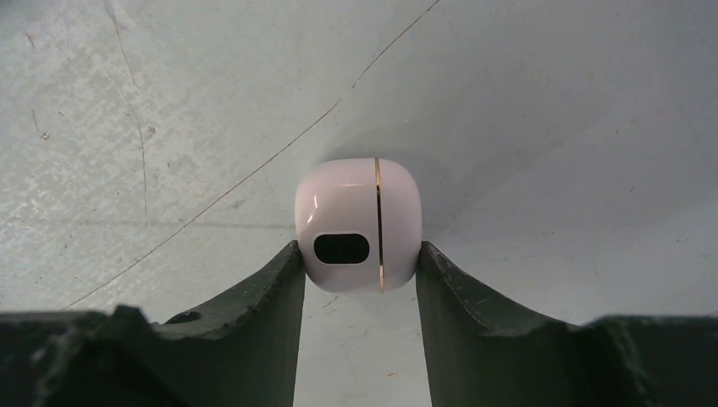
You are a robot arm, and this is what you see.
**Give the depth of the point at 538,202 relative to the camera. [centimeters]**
14.9 centimeters

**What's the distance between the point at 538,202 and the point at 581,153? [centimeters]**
2.4 centimeters

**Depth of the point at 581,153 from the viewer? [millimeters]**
141 millimeters

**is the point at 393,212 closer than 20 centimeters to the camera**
yep

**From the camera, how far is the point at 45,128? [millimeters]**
125 millimeters

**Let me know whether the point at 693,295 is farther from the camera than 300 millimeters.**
nope

